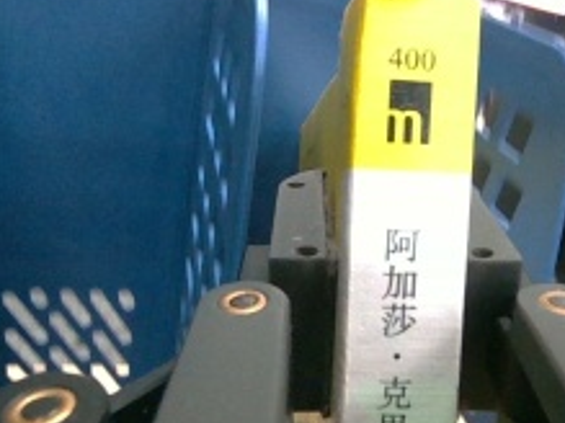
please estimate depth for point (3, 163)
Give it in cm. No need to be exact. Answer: Point (3, 163) sits about 20 centimetres away.
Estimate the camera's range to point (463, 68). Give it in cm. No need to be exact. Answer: Depth: 7 centimetres.
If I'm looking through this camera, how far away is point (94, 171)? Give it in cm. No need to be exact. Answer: 21 centimetres or so.
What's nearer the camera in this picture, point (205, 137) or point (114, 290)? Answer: Point (205, 137) is closer to the camera.
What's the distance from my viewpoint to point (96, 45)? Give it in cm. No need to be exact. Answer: It's 19 centimetres away.
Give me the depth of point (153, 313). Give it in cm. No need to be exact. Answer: It's about 24 centimetres away.
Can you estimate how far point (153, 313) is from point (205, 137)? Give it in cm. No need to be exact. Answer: Roughly 9 centimetres.
